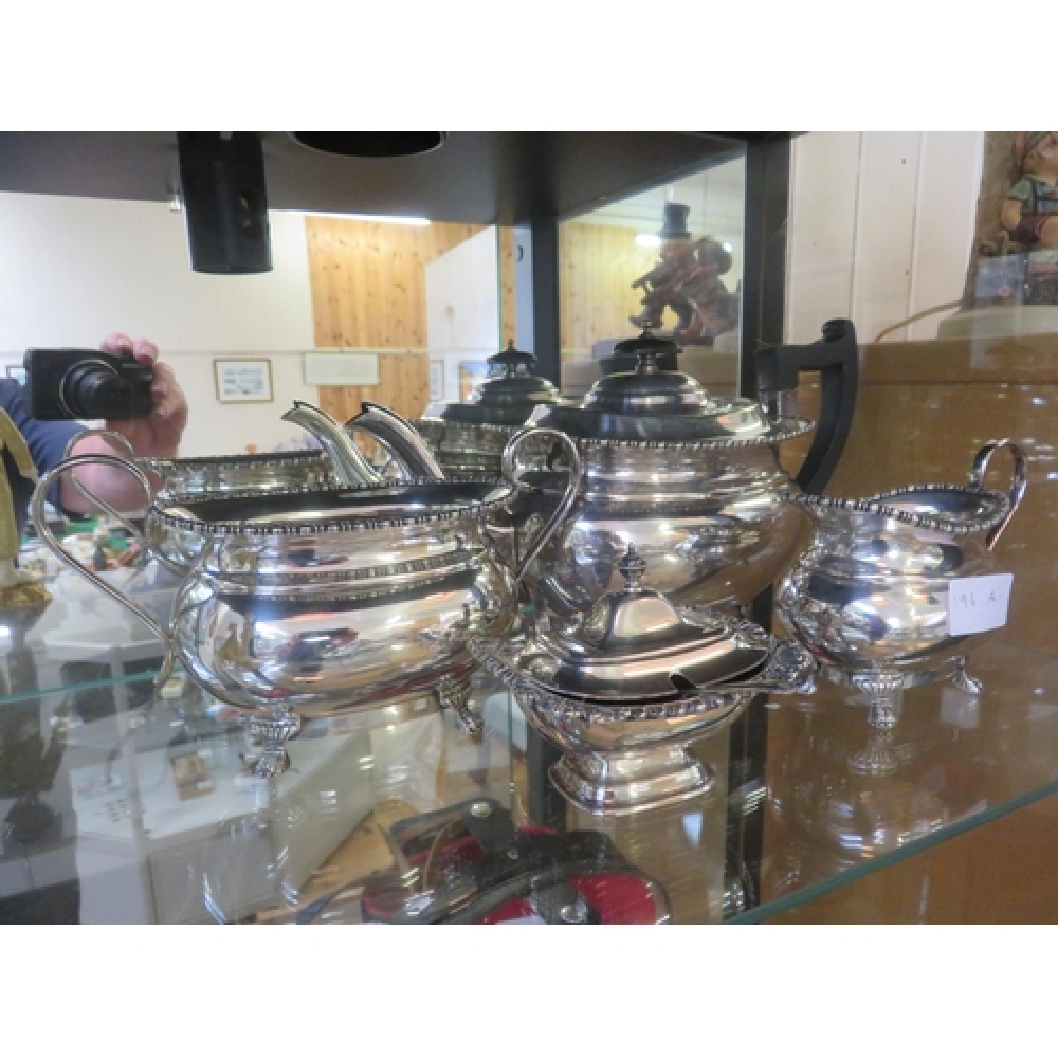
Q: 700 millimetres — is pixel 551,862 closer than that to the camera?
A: yes
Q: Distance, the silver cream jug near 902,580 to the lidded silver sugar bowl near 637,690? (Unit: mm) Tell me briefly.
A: Around 127 millimetres.
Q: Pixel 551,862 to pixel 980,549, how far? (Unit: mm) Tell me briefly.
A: About 226 millimetres apart.
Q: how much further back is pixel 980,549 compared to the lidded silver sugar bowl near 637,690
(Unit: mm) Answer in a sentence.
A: It's 58 millimetres deeper.
